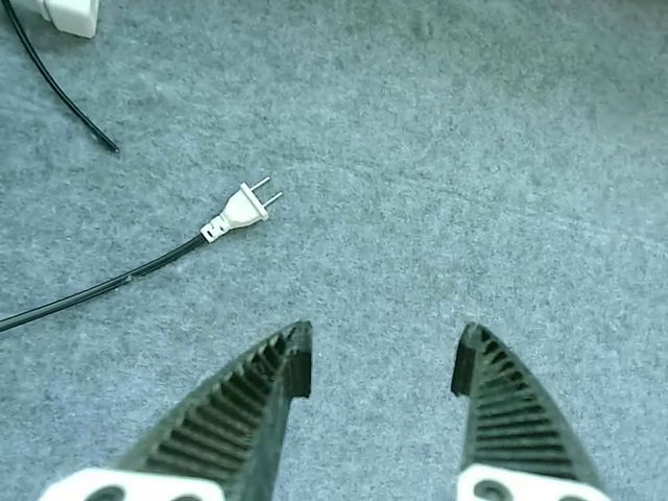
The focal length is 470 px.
Question: Which is at a greater distance from the camera, point (263, 186) or point (148, 446)?
Answer: Point (263, 186) is deeper.

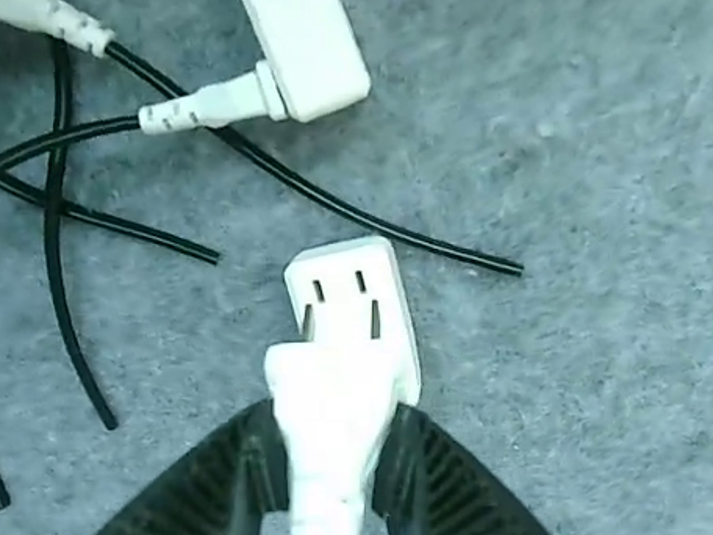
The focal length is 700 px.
Question: Which is at a greater distance from the camera, point (122, 487) or point (709, 215)?
Answer: Point (122, 487) is deeper.

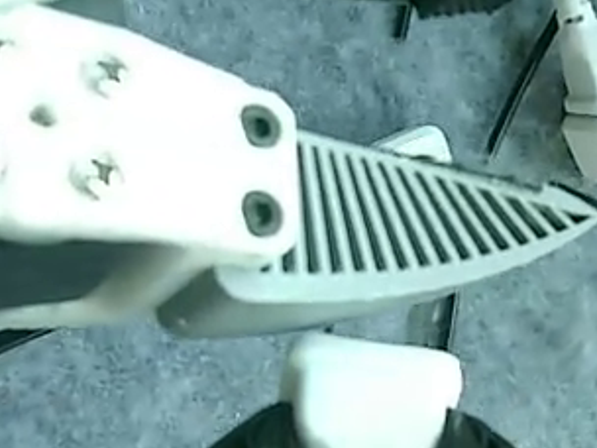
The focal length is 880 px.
Question: Which is at a greater distance from the camera, the white two-prong plug at (368, 382) or point (130, 393)?
Answer: Point (130, 393) is deeper.

